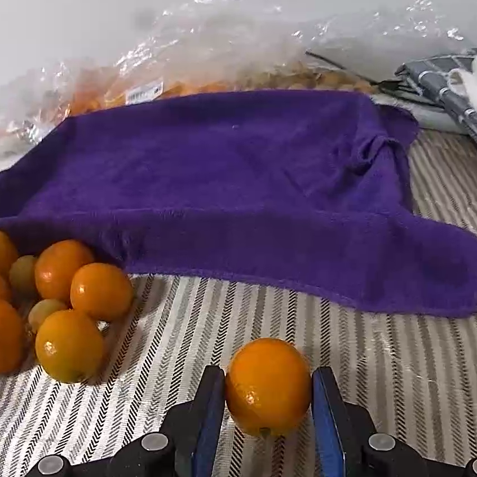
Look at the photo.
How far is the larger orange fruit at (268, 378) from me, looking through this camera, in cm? About 10.1 centimeters.
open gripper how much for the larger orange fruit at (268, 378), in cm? Around 2.6 centimeters, I'd say.
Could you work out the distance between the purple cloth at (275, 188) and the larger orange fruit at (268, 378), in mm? The distance is about 155 millimeters.
